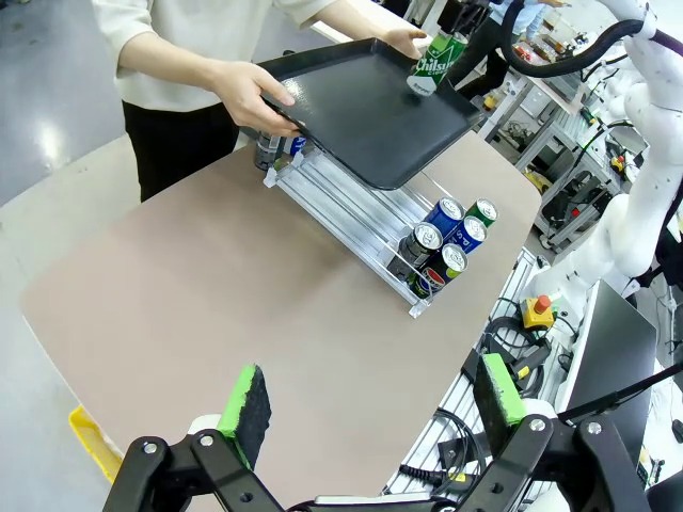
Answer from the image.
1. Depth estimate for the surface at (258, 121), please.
around 19.4 inches
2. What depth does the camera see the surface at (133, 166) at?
around 64.8 inches
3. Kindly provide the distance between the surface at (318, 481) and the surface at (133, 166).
around 66.7 inches
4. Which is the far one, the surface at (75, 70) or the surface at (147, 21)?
the surface at (75, 70)
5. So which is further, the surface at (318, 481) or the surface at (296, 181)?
the surface at (296, 181)
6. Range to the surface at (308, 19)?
around 28.9 inches
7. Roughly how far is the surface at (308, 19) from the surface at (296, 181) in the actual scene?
around 14.9 inches
